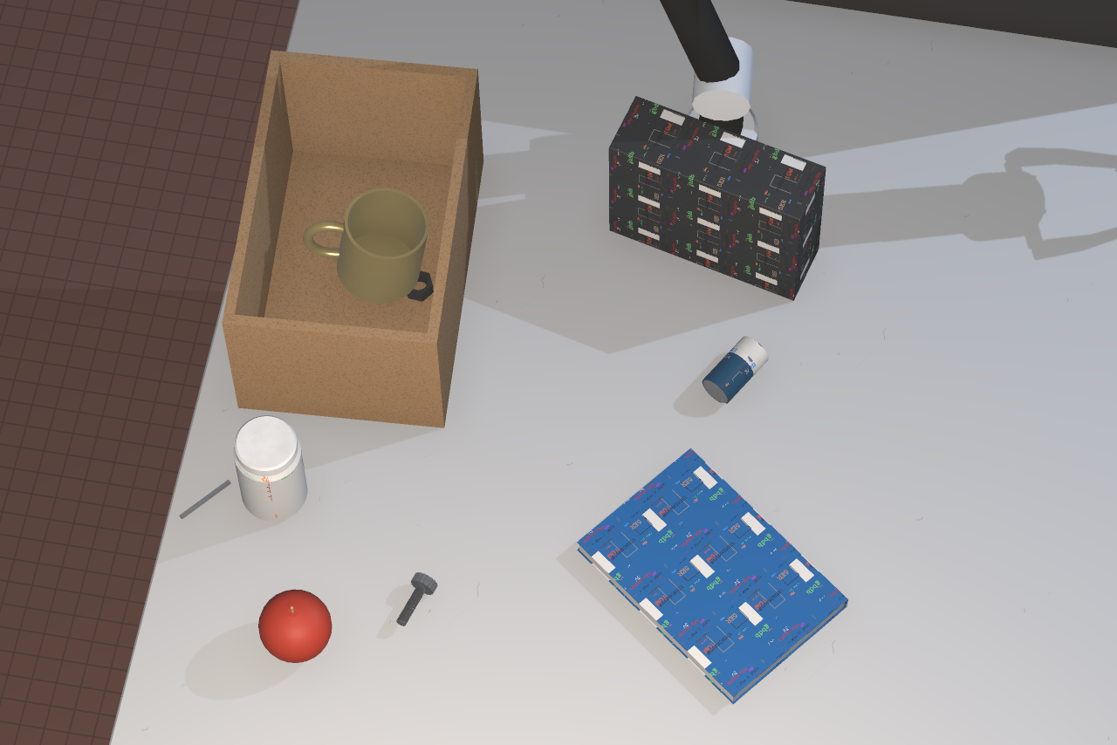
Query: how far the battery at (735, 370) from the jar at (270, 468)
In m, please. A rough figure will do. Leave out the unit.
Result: 0.5
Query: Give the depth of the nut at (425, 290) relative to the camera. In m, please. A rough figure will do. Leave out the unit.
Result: 3.8
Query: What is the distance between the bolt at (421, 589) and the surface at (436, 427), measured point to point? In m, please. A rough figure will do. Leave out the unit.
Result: 0.2
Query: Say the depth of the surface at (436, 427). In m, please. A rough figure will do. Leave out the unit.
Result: 3.7
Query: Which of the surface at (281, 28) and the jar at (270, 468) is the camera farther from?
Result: surface at (281, 28)
